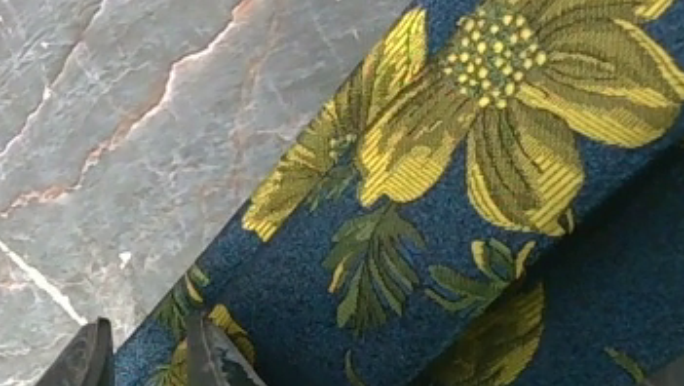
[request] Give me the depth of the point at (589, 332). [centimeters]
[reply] 11.6 centimeters.
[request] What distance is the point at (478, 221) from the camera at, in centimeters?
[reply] 11.3 centimeters.
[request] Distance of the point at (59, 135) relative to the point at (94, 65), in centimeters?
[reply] 1.7 centimeters.
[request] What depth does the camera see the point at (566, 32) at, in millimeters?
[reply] 107 millimeters.
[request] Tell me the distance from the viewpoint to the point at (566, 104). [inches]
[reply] 4.2 inches.
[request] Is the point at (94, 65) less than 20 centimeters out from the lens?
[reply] Yes.
